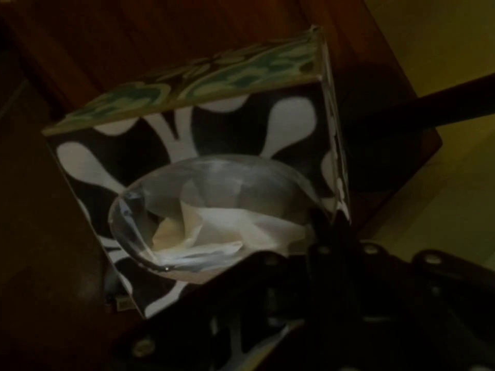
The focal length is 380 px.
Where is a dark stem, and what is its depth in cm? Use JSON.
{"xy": [463, 100], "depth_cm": 34.0}
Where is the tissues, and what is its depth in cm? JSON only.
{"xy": [248, 232], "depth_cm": 15.9}
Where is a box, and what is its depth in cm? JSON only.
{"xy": [209, 139], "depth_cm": 14.8}
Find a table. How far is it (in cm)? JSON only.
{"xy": [176, 31], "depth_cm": 39.5}
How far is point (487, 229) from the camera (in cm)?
35.1
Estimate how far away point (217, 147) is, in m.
0.150
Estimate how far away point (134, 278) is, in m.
0.185
